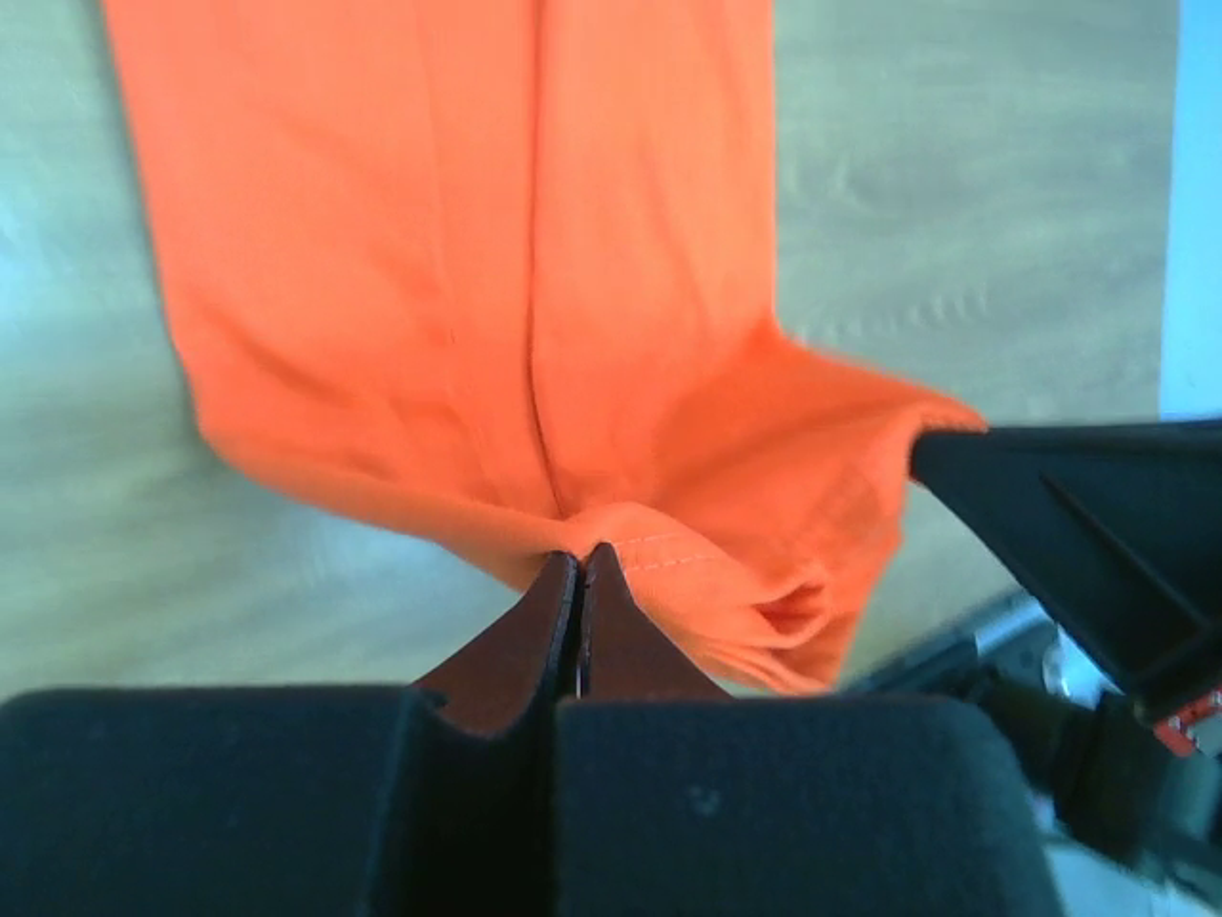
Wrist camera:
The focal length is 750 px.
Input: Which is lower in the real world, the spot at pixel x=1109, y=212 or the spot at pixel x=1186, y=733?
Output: spot at pixel x=1109, y=212
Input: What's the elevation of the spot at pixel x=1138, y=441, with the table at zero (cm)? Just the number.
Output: 16.8
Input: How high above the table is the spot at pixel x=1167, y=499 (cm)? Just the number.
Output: 17.4
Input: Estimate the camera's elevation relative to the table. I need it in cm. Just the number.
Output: 24.4
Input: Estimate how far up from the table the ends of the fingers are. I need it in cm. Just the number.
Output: 12.0
